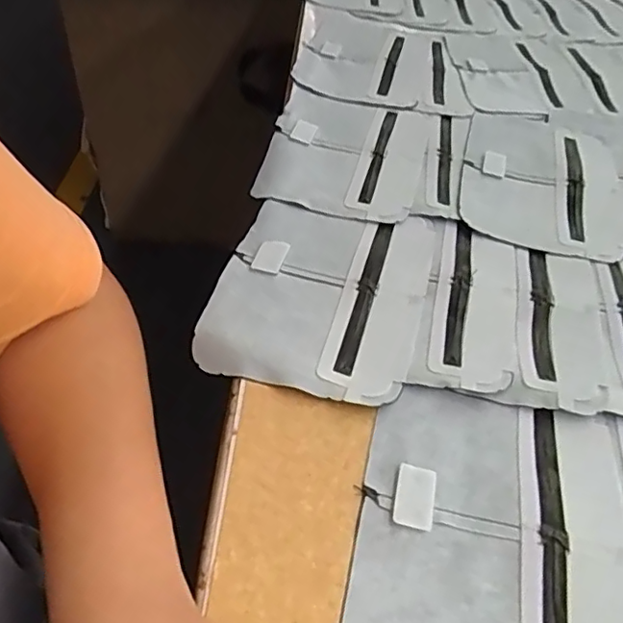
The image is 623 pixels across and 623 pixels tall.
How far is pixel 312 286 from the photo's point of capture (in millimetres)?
392

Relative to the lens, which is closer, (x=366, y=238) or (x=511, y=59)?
(x=366, y=238)

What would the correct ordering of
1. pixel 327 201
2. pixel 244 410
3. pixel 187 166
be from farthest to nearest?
1. pixel 187 166
2. pixel 327 201
3. pixel 244 410

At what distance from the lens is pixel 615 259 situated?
17.06 inches

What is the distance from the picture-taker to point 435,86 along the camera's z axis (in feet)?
1.958

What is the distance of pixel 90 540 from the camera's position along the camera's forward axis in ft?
0.757

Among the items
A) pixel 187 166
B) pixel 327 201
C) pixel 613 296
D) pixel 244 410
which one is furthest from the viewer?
pixel 187 166

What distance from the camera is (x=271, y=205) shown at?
0.447 metres

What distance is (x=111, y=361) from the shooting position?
1.002 feet

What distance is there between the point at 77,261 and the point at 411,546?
0.215m

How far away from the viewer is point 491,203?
45.6 centimetres

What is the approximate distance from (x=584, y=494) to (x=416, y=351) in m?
0.118

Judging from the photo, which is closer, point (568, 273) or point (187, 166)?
point (568, 273)

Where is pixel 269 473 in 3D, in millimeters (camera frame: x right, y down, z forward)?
(-21, 82, 301)

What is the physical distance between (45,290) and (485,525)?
0.241 m

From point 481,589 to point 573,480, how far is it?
8.3 cm

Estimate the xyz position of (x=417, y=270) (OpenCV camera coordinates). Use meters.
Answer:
(0.073, -0.028, 0.404)

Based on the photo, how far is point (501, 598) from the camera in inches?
10.65

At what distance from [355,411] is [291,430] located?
3.8cm

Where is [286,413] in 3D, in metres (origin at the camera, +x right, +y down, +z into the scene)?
(-0.014, 0.056, 0.327)

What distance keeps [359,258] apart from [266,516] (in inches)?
7.49

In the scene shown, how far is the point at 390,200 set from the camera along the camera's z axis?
1.490 feet

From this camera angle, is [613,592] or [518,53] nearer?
[613,592]
